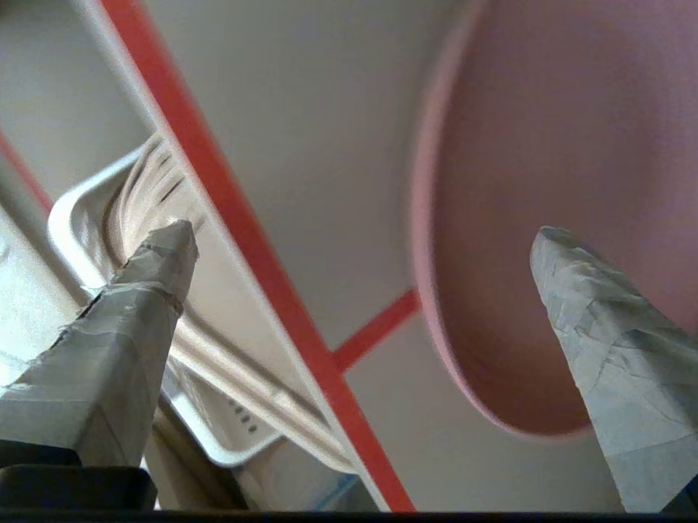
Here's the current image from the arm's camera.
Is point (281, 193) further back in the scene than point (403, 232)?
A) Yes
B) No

B)

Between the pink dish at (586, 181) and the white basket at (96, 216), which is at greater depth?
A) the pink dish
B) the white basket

B)

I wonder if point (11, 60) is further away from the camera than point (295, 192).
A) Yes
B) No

A)

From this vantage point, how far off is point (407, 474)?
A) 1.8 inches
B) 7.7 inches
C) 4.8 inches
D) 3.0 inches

B)

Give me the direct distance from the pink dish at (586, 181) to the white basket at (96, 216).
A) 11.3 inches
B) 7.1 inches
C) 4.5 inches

A)

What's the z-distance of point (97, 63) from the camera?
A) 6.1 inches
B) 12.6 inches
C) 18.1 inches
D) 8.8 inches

C)

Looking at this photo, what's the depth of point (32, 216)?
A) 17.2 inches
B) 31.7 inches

A)

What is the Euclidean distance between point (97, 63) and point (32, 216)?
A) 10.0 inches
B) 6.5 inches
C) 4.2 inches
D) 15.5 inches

B)

